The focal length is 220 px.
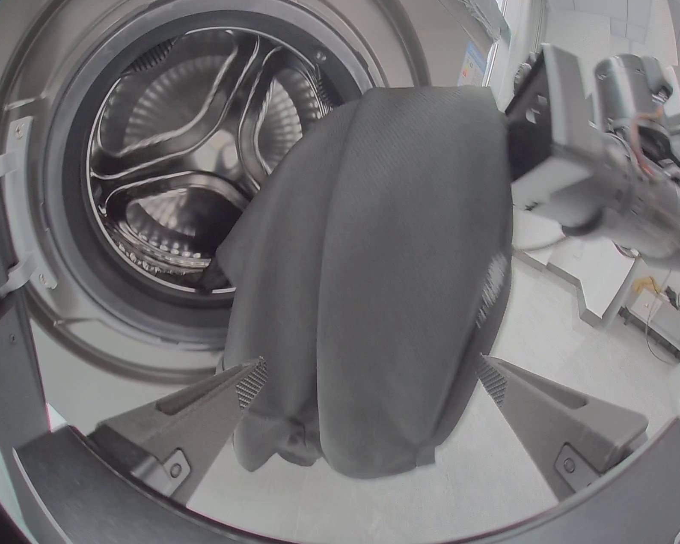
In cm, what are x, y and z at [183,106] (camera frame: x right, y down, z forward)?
(-28.1, -27.3, 28.1)

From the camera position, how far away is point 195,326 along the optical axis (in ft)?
0.71

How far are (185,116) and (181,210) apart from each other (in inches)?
6.91

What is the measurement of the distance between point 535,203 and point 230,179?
0.47 m

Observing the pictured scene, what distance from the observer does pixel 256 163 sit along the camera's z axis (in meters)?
0.40

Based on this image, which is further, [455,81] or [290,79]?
[290,79]

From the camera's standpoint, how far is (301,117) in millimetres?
419

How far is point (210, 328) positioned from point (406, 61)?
34.8cm

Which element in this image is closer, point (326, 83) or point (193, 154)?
point (326, 83)

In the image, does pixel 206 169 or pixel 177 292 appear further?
pixel 206 169

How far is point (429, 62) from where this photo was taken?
0.17 metres

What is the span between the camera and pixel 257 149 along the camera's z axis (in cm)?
38.8

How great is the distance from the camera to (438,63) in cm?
17.0

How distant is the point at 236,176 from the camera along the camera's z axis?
1.304 feet

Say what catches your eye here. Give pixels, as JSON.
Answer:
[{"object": "cloth", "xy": [376, 288]}]

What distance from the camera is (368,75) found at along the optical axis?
154 millimetres

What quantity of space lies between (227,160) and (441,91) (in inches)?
16.38

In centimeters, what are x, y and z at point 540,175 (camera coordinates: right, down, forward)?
(6.9, -3.2, 5.4)
